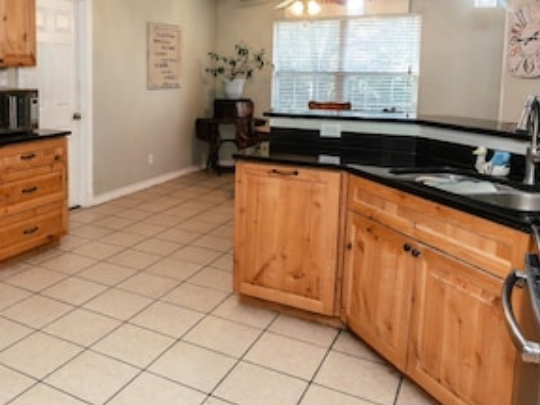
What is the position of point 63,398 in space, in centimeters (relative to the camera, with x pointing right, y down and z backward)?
(-89, 83, -219)

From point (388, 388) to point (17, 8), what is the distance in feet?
10.9

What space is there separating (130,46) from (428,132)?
3382mm

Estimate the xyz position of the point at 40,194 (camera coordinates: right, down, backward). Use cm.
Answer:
(-167, -4, -357)

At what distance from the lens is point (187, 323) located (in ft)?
9.76

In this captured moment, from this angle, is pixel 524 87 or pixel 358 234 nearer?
pixel 358 234

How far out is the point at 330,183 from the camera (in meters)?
2.90

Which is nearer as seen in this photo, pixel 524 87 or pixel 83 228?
pixel 83 228

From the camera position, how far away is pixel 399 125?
3307 millimetres

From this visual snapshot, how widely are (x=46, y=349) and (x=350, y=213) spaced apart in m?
1.69

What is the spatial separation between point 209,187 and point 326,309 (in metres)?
3.38

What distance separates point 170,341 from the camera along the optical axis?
2.76 m

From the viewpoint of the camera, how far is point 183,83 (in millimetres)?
6539

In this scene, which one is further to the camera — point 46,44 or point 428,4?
point 428,4

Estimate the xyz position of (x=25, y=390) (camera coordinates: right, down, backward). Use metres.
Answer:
(-1.06, 0.82, -2.20)

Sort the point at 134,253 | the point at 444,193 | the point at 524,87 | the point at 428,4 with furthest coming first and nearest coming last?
the point at 428,4 > the point at 524,87 > the point at 134,253 > the point at 444,193

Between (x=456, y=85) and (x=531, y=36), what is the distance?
4.74 feet

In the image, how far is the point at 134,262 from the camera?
374 centimetres

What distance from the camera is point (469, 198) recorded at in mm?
2243

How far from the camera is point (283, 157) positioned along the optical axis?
3067 millimetres

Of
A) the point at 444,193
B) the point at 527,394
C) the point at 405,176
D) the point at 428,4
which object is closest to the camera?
the point at 527,394

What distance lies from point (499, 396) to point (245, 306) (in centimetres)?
143

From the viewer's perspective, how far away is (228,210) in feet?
17.4
